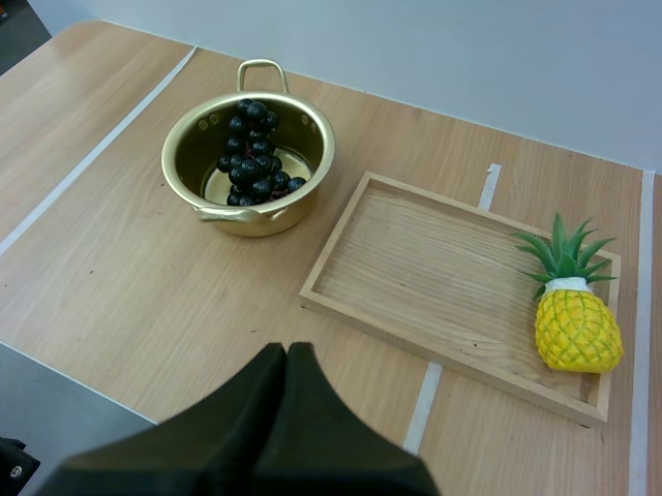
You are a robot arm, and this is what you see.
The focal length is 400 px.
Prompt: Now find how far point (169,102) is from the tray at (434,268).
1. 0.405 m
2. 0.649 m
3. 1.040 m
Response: 1. 0.405 m

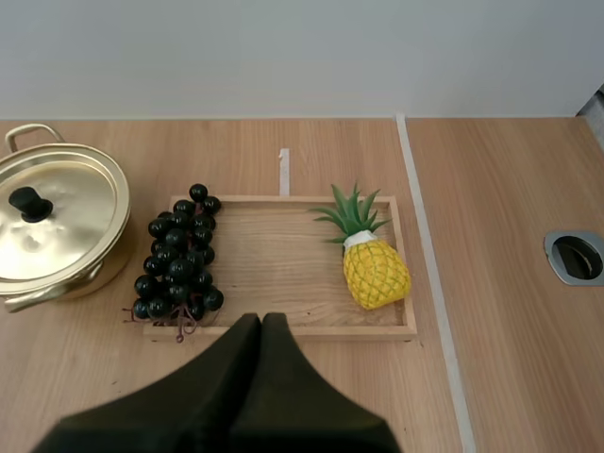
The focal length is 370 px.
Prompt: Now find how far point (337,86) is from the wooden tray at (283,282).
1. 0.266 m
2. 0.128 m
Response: 1. 0.266 m

